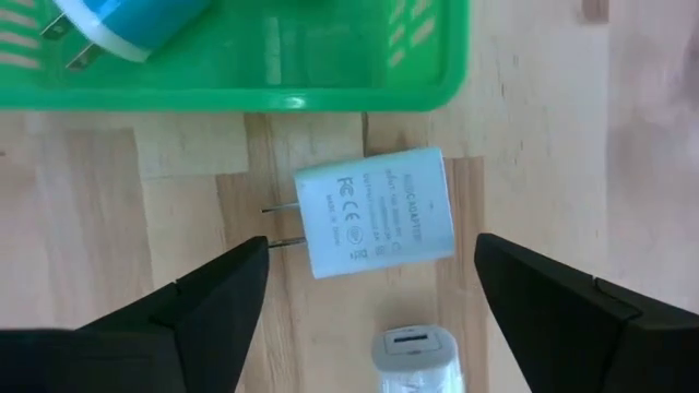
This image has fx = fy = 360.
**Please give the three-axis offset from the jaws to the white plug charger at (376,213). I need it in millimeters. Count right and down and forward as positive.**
[-2, -12, 5]

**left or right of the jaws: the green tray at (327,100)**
left

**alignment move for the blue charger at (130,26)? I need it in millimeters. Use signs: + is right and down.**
[-76, -66]

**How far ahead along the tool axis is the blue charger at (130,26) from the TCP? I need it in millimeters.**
22

